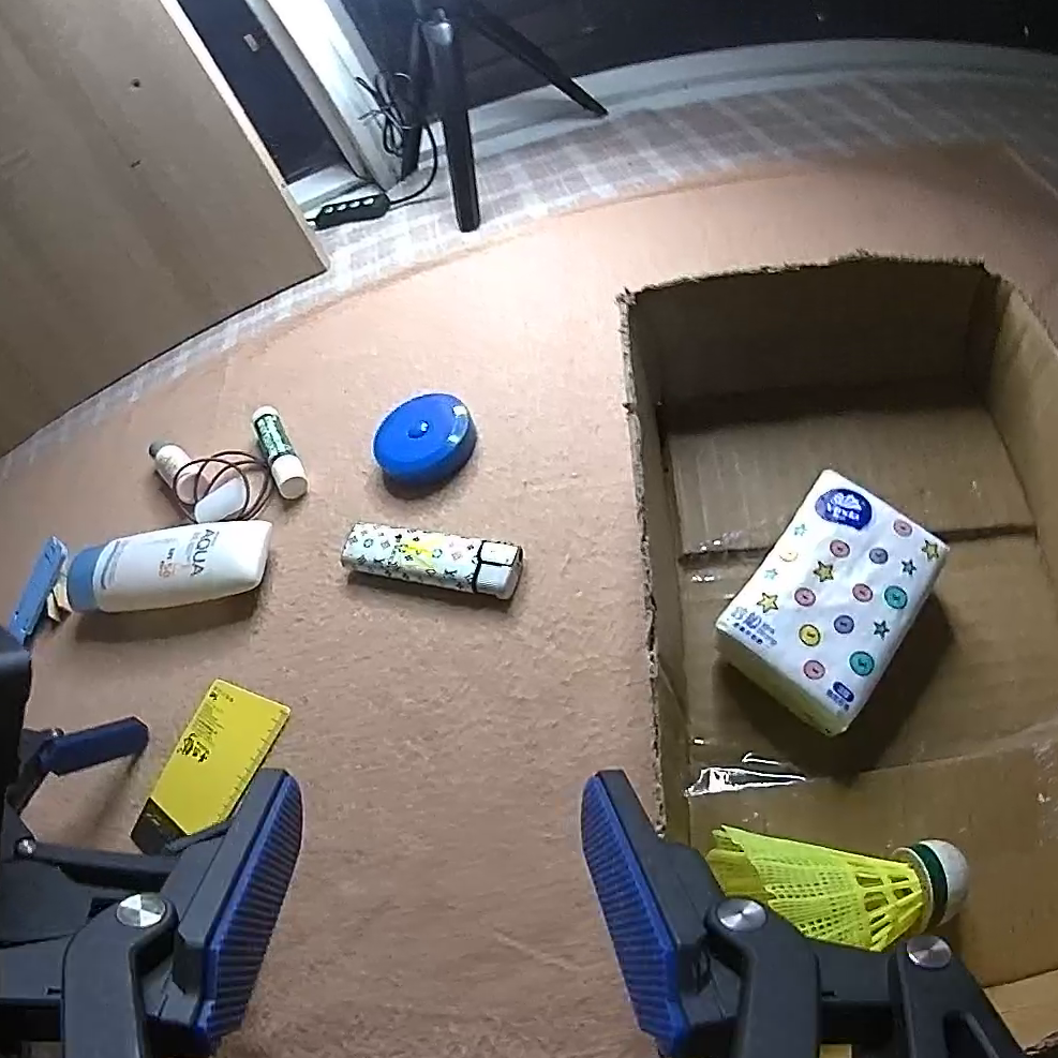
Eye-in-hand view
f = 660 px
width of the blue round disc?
about 4.7 cm
